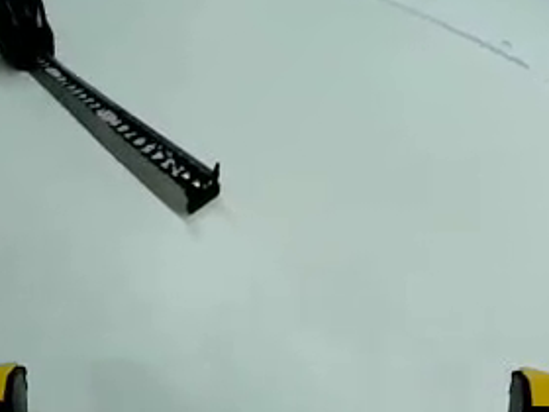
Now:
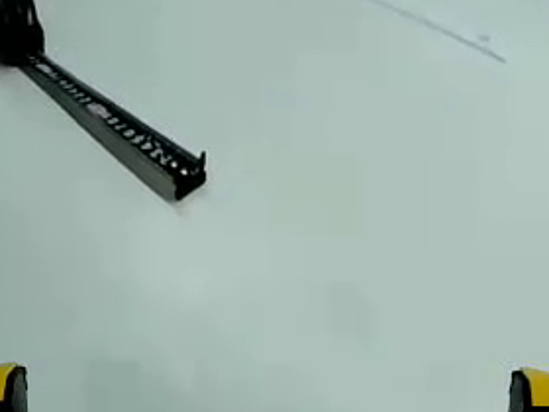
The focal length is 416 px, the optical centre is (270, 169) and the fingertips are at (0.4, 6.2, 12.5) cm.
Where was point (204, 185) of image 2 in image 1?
[217, 198]
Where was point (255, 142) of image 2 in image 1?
[271, 150]
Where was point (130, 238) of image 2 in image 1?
[138, 247]
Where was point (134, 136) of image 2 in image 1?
[145, 145]
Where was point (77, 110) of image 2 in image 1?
[87, 116]
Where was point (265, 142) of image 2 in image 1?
[282, 150]
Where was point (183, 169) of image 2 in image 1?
[195, 181]
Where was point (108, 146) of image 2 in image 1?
[118, 154]
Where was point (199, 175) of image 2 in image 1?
[212, 188]
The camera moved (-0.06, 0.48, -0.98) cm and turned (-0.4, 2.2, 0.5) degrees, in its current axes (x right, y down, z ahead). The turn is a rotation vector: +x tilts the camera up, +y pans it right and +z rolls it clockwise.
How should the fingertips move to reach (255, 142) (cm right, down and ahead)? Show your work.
In image 1: (271, 150)
Lens distortion: small
With the camera's turn undone = (271, 150) rotated by (0.4, -2.2, -0.5) degrees = (255, 147)
Parallax in y = 147 - 142 = 5 px, too small to triangulate
Estimated depth ≈ 28.5 cm
Right of the camera = (x - centre x) × depth / focal length = (255 - 270) × 28.5 / 416 = -1.0 cm
Down from the camera = (y - centre y) × depth / focal length = (142 - 169) × 28.5 / 416 = -1.8 cm
From the fingertips = (right, down, depth) - fingertips = (-1.0, -1.8, 28.5) - (0.4, 6.2, 12.5) = (-1.4, -8.0, 16.0) cm
Between the fingers? no
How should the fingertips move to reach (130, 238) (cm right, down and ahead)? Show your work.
In image 1: (138, 247)
Lens distortion: too large to triangulate
Estimated depth ≈ 22.2 cm
Right of the camera ≈ -7.9 cm
Down from the camera ≈ 3.8 cm
From the fingertips = (right, down, depth) - fingertips = (-7.9, 3.8, 22.2) - (0.4, 6.2, 12.5) = (-8.3, -2.4, 9.7) cm
Between the fingers? no
